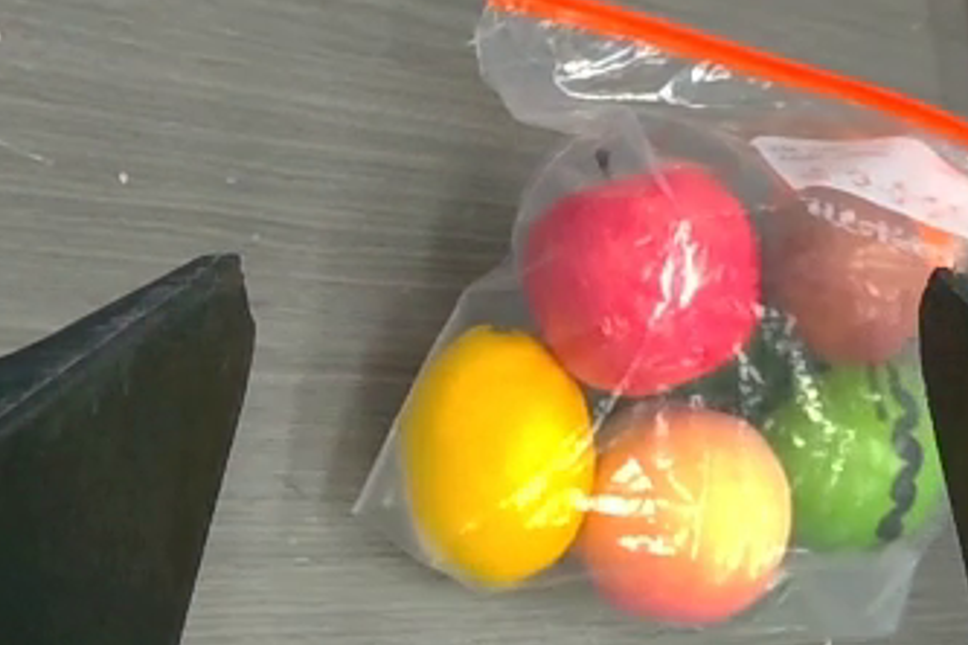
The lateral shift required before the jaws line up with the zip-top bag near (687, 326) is 0.029 m to the right.
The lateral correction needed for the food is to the right.
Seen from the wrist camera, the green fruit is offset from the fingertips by 0.095 m to the right.
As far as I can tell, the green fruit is 0.407 m from the camera.
